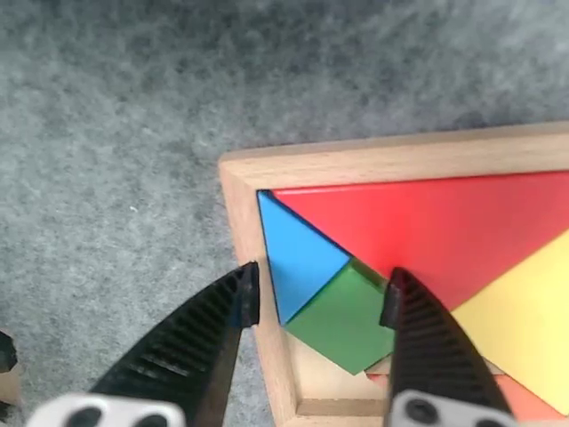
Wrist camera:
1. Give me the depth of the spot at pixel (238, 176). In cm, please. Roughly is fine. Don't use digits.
Eleven centimetres.
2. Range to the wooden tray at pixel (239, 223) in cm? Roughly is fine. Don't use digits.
Twelve centimetres.
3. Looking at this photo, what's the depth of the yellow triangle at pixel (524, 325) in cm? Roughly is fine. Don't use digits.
Thirteen centimetres.
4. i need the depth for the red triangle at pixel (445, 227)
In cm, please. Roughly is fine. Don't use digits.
Twelve centimetres.
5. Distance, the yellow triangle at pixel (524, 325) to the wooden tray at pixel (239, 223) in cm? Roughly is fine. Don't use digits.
Ten centimetres.
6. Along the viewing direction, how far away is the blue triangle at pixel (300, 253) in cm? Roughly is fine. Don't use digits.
Thirteen centimetres.
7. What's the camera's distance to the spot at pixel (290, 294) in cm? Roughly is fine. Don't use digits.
Thirteen centimetres.
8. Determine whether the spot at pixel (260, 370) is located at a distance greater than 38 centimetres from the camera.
No.
